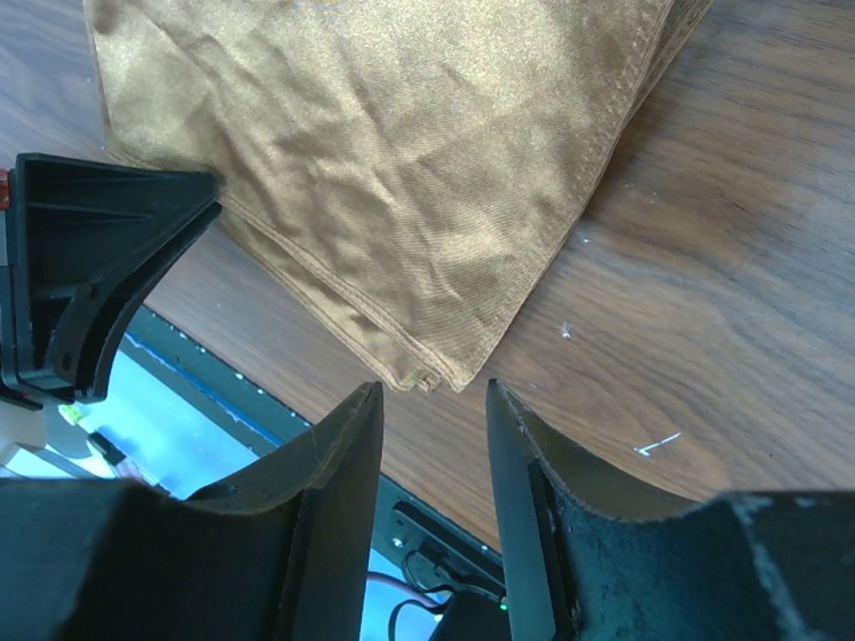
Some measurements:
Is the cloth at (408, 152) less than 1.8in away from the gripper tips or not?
Nope.
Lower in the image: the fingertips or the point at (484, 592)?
The point at (484, 592).
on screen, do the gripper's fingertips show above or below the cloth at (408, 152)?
Below.
